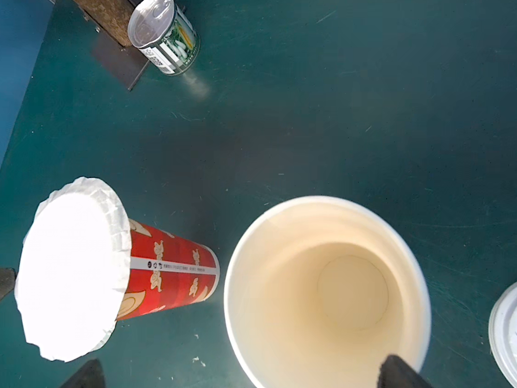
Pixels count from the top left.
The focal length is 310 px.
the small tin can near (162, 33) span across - 2.7 inches
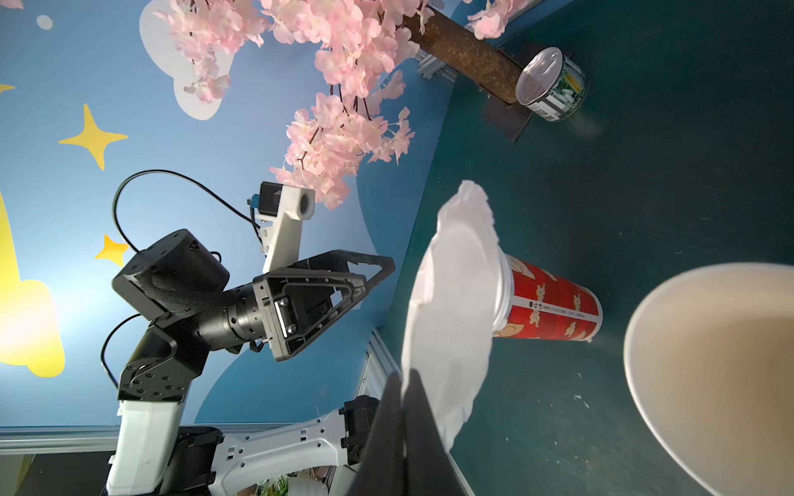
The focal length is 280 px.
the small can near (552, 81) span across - 3.7 inches
